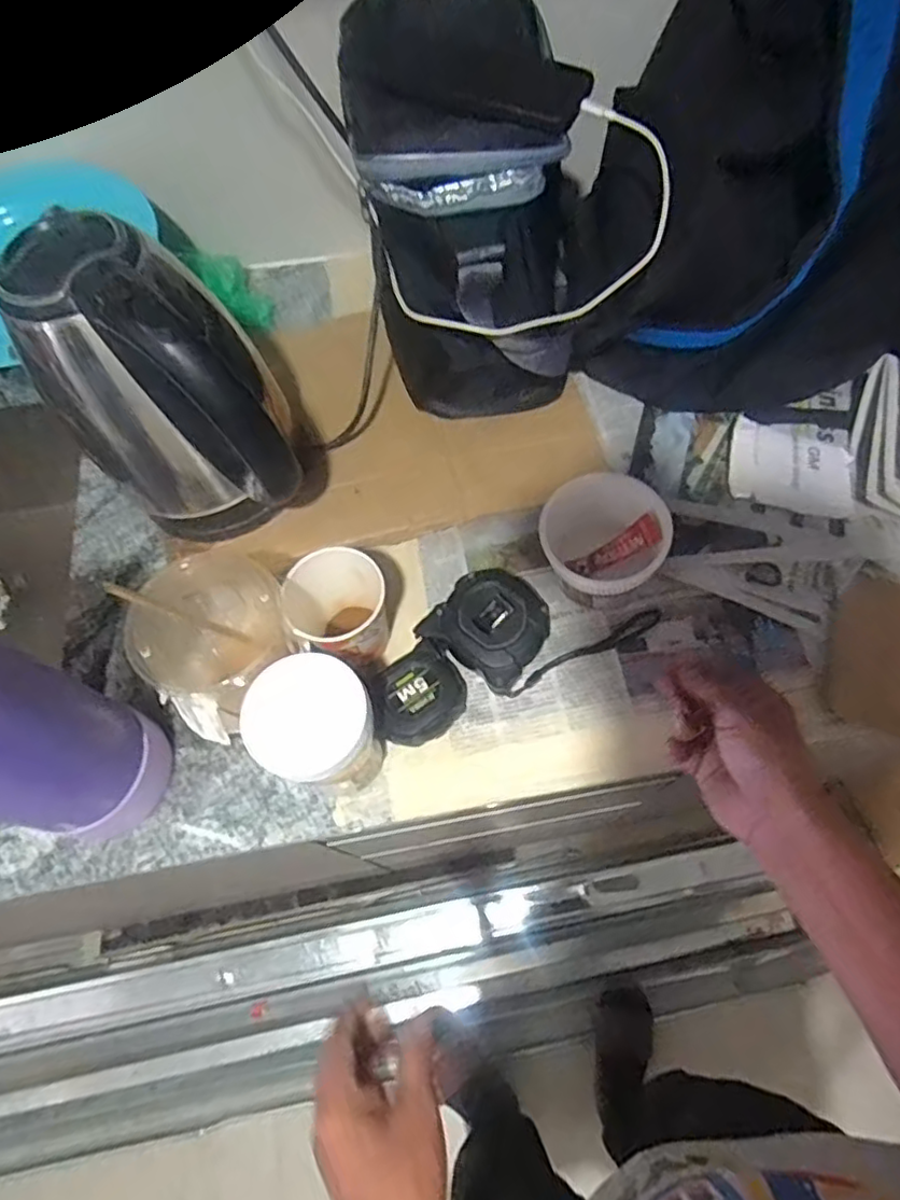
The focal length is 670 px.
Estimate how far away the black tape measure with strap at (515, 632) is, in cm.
51.5
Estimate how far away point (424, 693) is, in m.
0.49
